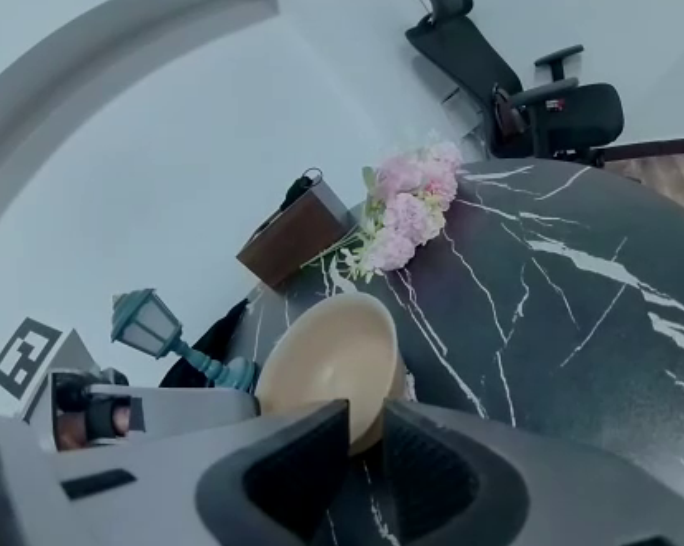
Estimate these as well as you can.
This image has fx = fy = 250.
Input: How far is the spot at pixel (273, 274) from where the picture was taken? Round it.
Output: 48 centimeters.
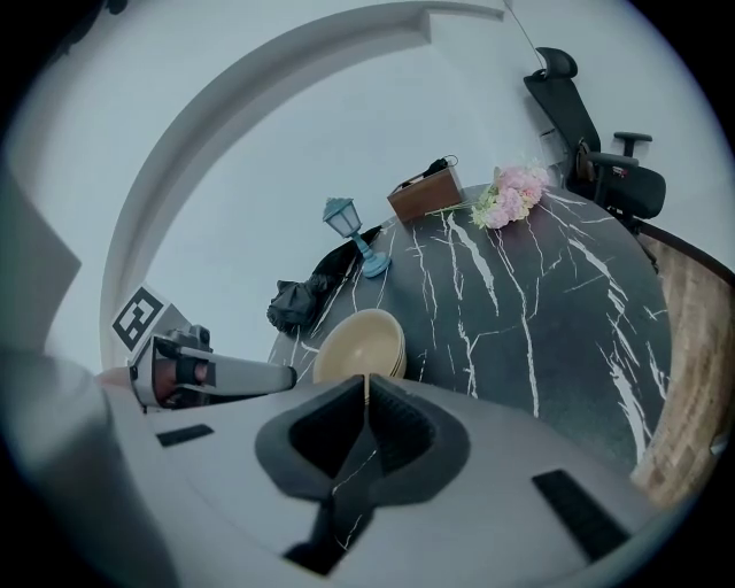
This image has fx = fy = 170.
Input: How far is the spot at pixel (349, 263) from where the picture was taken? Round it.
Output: 54 centimeters.
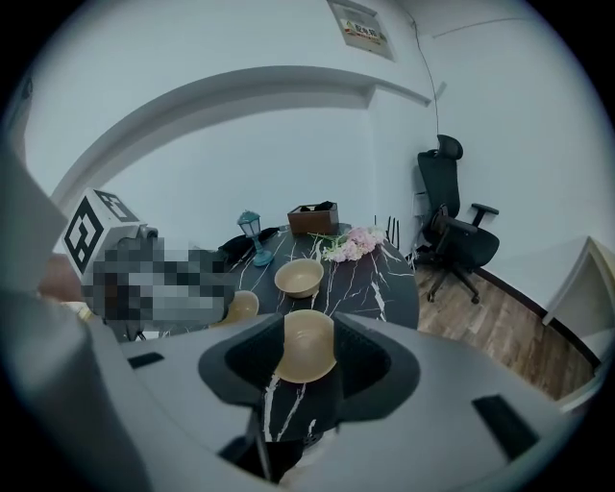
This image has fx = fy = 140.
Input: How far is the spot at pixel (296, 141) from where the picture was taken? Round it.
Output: 67 centimeters.
